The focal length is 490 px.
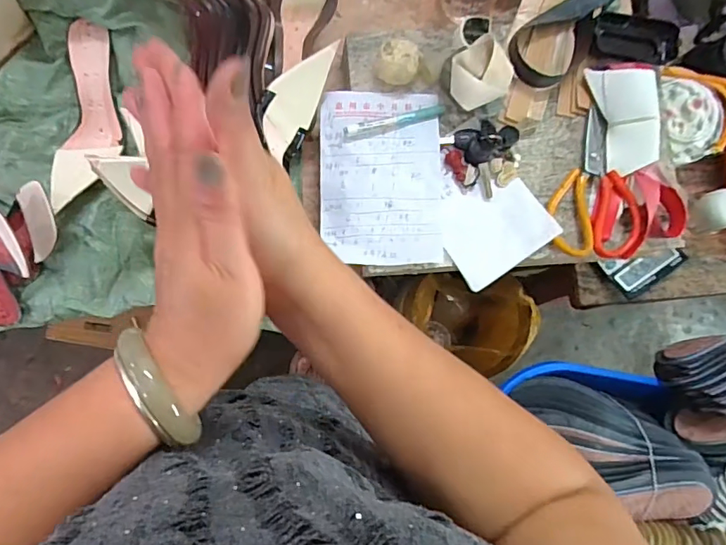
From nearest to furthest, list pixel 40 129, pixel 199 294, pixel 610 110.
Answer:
pixel 199 294, pixel 40 129, pixel 610 110

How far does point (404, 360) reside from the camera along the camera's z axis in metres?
0.288

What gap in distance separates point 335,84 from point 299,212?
45.8 cm

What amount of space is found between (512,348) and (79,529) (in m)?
1.072

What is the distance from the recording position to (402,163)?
1.995 feet

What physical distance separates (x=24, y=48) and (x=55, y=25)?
5.7 centimetres

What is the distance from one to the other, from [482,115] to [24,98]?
56.5 cm

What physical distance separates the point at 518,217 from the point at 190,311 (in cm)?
48.4

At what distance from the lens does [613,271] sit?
93.0 centimetres

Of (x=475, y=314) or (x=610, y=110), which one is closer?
(x=610, y=110)

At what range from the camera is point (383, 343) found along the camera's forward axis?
11.15 inches

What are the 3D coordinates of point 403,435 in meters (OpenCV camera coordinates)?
(0.023, 0.096, 0.295)

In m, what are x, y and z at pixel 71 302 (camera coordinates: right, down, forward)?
(-0.363, 0.037, 0.585)

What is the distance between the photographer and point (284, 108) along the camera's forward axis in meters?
0.560

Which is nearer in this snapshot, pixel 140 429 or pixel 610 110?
pixel 140 429

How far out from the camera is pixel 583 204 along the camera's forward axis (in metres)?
0.636

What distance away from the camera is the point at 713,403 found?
72.3cm

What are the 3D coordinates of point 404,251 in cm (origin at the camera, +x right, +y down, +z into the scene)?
(4.8, -2.5, 59.4)

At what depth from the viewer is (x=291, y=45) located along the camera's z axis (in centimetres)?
59.4

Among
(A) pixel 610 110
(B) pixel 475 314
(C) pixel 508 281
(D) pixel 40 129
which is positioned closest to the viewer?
(D) pixel 40 129

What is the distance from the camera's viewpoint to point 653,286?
36.85 inches

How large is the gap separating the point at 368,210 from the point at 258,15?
0.249 meters
